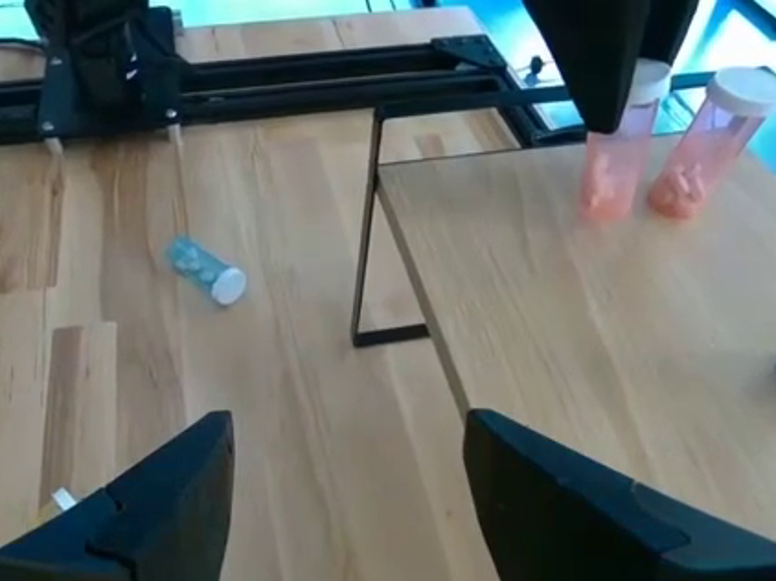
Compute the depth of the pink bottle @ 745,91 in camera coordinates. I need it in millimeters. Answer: 231mm.
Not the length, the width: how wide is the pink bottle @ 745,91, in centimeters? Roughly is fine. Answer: 2cm.
